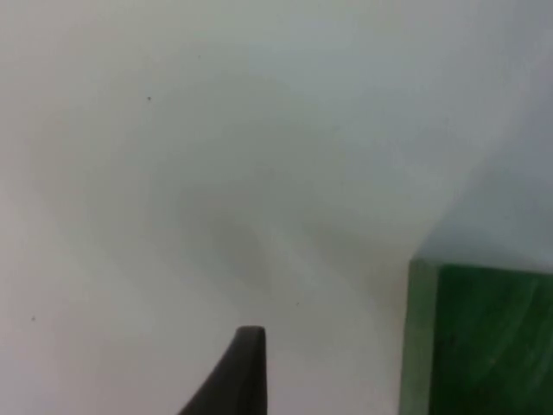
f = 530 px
At what distance from the camera does the green cube seen at <479, 341> appear in centimeters? Answer: 10.1 centimeters
what is distance of the surface at <476, 101> to the camera
Use centimeters. Answer: 15.2 centimeters
Distance of the green cube seen at <479, 341> relative to the surface at <14, 314> in centimeters? Answer: 13.8 centimeters
At what distance from the camera does the surface at <454, 67> appear in centimeters? Answer: 15.4 centimeters
Please compute the straight-line distance between the surface at <390, 135> and the surface at <41, 35>. Use centimeters. Answer: 11.7 centimeters
Distance of the surface at <213, 196> from the lens in centimeters? Answer: 16.1 centimeters
